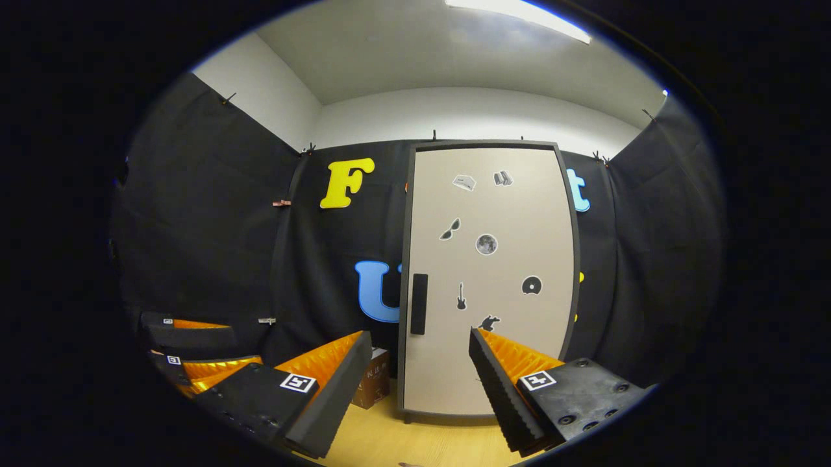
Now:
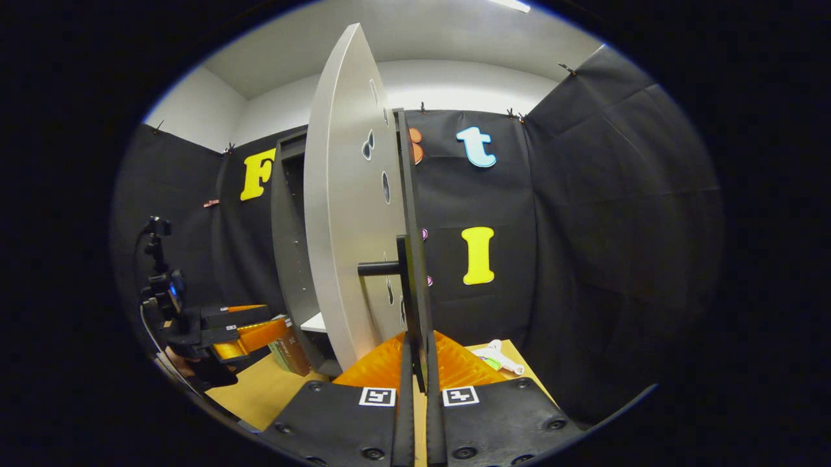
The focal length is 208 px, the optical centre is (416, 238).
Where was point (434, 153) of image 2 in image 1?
hidden
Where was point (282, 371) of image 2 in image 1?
hidden
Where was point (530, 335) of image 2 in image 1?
hidden
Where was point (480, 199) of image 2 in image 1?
hidden
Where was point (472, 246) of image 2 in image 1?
hidden
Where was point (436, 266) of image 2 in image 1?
hidden
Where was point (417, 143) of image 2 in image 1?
hidden
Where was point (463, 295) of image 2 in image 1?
hidden
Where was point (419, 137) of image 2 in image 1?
hidden
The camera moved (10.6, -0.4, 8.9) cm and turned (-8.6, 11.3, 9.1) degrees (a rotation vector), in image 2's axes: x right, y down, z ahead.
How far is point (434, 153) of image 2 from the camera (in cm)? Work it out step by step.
Same point in image 1: hidden, so can't triangulate
Depth ≈ 91.8 cm
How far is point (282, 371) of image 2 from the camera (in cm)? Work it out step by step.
Same point in image 1: hidden, so can't triangulate
Depth ≈ 49.7 cm
